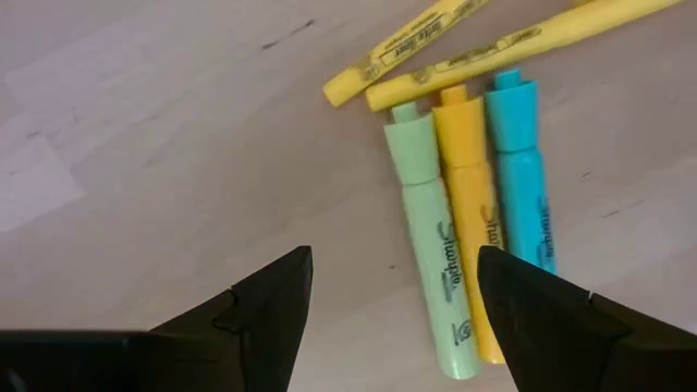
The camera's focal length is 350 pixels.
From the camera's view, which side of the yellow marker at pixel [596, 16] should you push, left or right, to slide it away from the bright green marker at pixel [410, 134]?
left
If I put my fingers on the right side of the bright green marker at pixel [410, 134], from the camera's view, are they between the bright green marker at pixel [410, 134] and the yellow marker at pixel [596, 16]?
yes
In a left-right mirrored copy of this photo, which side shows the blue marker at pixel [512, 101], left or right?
left
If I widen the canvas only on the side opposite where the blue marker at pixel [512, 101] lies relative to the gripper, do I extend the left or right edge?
left
